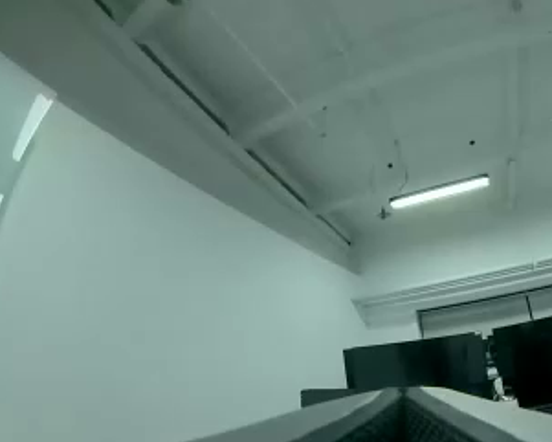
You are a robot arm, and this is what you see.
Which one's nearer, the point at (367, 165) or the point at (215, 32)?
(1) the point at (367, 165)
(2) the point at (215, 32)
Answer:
2
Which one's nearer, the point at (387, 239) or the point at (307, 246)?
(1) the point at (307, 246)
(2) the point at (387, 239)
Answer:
1
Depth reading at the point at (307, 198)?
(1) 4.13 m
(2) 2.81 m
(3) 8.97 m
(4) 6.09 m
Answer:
1
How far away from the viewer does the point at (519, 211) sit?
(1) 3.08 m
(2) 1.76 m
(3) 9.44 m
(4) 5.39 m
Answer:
1
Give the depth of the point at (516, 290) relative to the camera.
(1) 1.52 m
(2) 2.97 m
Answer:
2
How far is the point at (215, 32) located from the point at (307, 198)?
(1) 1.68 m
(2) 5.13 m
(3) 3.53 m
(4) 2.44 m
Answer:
4
